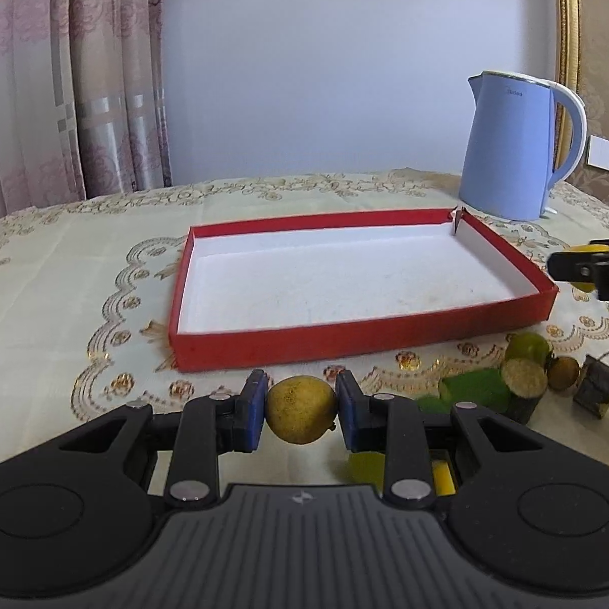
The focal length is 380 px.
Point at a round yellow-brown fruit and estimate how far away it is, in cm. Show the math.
Pixel: (299, 420)
Edge pixels: (300, 375), (300, 445)
Size in pixels = 445 − 375 = 70 px
Physical size ≈ 2.5 cm
Distance from the camera = focal length × physical size / size in pixels = 380 × 2.5 / 70 = 13.6 cm
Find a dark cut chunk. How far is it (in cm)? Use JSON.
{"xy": [600, 387], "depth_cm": 19.2}
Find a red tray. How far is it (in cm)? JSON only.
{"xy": [355, 342], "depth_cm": 25.4}
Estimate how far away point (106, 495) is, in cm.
5.4
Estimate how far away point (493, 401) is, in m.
0.19
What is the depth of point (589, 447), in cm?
17.8
